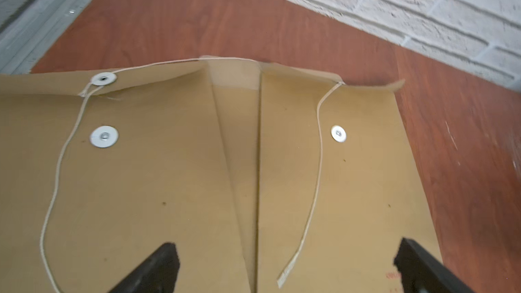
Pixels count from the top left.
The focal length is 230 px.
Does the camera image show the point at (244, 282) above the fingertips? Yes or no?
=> no
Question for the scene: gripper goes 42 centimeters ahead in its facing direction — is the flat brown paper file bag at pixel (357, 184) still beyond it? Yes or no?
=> no
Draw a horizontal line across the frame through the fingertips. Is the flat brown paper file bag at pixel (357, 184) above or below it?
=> above
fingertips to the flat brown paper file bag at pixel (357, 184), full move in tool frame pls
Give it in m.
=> right 0.092 meters, down 0.130 meters and forward 0.182 meters
